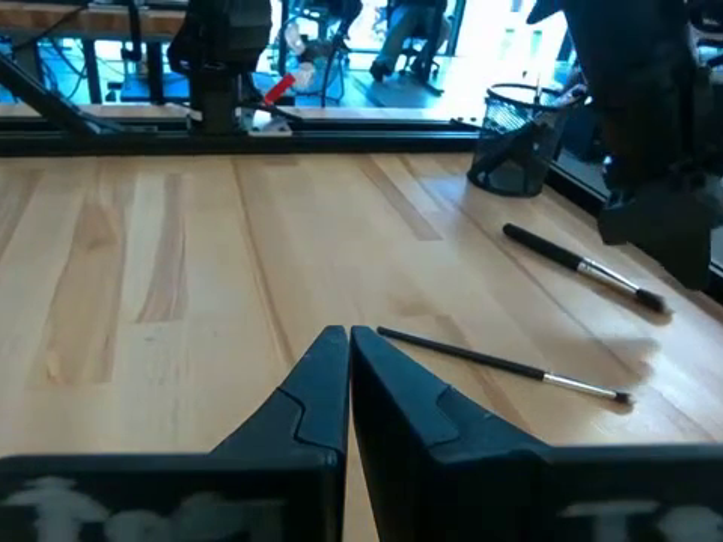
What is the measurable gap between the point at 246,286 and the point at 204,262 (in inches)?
1.72

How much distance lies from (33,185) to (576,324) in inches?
18.37

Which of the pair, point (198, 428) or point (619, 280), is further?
point (619, 280)

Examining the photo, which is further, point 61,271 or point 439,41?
point 439,41

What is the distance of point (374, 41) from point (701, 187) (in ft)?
13.568

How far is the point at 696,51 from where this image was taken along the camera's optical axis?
0.969ft

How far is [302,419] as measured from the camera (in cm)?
6.5

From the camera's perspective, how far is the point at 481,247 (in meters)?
0.436

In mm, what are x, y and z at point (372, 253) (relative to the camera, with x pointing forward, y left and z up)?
(401, -8, 14)

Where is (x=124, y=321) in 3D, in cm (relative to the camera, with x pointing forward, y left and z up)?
(29.3, 14.8, -3.2)

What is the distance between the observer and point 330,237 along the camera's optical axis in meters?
0.415

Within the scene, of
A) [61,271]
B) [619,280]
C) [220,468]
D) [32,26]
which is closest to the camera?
[220,468]

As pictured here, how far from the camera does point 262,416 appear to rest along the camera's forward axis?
0.215 ft

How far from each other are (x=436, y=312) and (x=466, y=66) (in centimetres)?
454.5

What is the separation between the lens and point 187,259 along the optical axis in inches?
14.09

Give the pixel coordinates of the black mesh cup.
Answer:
(517,151)

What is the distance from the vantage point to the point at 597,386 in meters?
0.312

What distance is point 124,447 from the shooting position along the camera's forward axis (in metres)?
0.224
